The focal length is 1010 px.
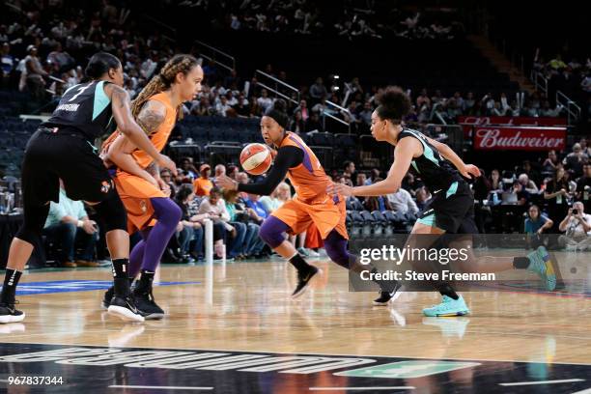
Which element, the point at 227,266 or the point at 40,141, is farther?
the point at 227,266

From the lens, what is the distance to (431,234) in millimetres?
7543

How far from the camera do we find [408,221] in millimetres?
20297

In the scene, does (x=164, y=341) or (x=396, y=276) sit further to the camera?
(x=396, y=276)

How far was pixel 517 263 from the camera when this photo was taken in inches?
321

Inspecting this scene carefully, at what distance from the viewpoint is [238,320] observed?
6844 millimetres

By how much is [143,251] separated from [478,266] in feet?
9.26

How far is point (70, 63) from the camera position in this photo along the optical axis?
20.1 m

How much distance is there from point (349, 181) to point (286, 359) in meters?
13.6

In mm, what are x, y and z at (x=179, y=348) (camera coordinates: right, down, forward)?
(-610, 792, 5277)

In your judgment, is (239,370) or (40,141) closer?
(239,370)

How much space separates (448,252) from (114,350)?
3.74 meters

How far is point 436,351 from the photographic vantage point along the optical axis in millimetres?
5172

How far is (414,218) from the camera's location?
66.7 feet

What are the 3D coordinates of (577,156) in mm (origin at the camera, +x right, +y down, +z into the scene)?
(6453, -915, 23000)

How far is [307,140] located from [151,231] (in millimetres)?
15180

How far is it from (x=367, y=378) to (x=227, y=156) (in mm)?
15229

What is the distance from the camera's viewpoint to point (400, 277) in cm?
855

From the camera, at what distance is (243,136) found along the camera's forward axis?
2116 cm

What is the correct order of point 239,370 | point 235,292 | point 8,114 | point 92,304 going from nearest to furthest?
point 239,370, point 92,304, point 235,292, point 8,114

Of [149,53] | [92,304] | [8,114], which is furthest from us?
[149,53]

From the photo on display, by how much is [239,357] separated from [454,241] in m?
3.63

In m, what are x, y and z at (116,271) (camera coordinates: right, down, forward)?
(-1.19, 0.50, 6.68)
